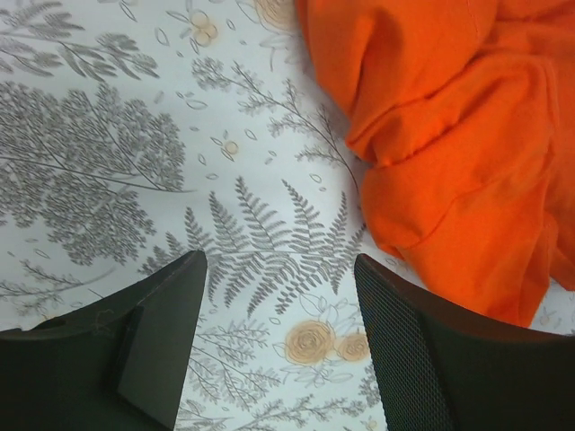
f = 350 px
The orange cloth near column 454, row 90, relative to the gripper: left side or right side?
right
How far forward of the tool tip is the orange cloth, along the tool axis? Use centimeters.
9 cm
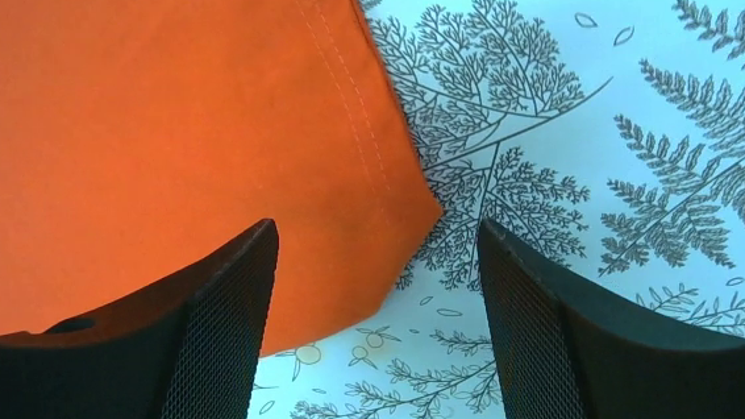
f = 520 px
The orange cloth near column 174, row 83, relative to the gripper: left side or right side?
left
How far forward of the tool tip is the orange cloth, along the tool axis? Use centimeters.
7 cm
